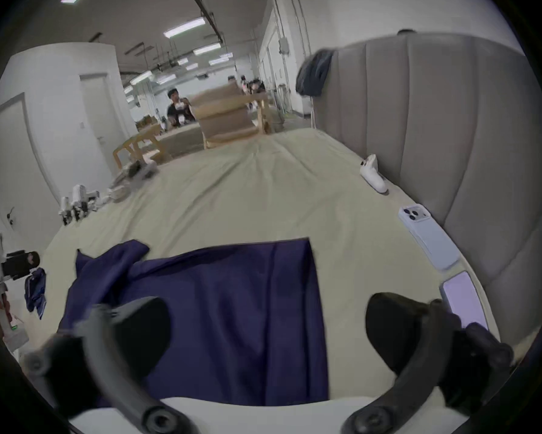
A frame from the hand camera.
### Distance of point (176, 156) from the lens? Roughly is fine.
1817 mm

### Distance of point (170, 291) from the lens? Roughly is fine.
240 mm

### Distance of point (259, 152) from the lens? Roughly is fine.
651 mm

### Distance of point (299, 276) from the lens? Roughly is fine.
230 mm

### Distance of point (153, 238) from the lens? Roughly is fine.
351 mm

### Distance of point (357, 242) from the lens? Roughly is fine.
268 mm

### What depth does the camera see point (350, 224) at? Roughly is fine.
302 mm

